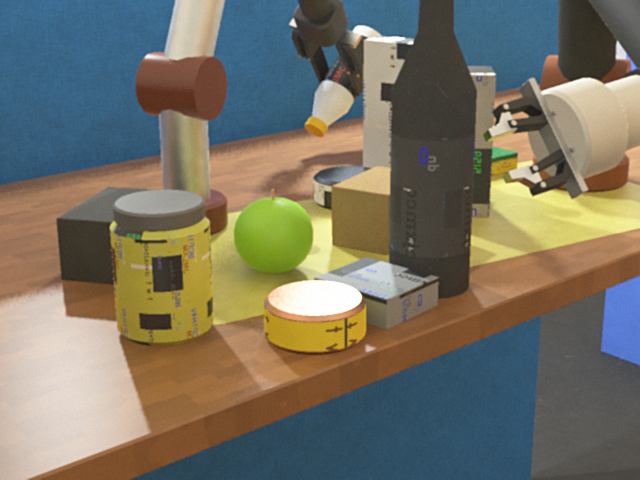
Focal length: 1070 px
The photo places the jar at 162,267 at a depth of 85.0cm.
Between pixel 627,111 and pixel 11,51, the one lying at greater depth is pixel 11,51.
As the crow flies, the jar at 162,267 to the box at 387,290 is 19.7cm.
